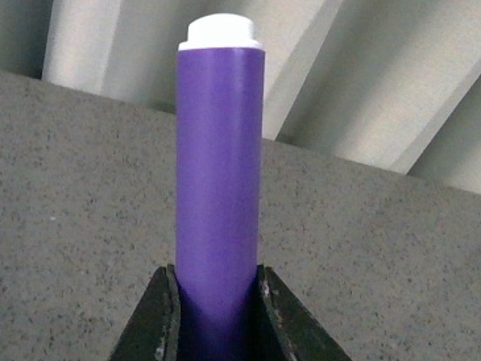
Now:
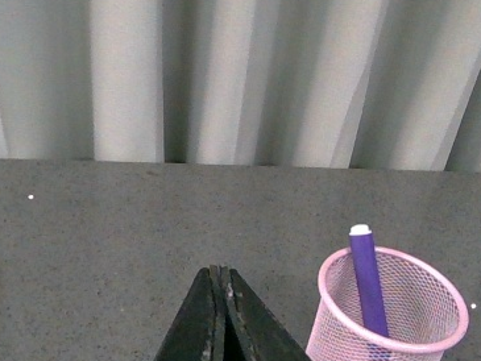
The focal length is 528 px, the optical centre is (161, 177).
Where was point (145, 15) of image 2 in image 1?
out of view
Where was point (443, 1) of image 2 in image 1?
out of view
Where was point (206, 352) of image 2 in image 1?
on the gripper
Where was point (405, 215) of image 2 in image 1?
[336, 236]
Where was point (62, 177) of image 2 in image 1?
out of view
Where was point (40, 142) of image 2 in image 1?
out of view
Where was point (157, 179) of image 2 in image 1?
out of view
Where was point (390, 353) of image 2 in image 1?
out of view
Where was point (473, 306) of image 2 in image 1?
out of view
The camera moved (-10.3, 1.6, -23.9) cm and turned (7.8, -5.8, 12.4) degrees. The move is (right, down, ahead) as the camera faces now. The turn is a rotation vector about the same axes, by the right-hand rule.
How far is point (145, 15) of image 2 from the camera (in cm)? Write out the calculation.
In image 1: out of view, so can't triangulate
Estimated depth ≈ 54.7 cm
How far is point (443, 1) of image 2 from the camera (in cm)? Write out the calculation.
In image 1: out of view, so can't triangulate
Estimated depth ≈ 56.9 cm
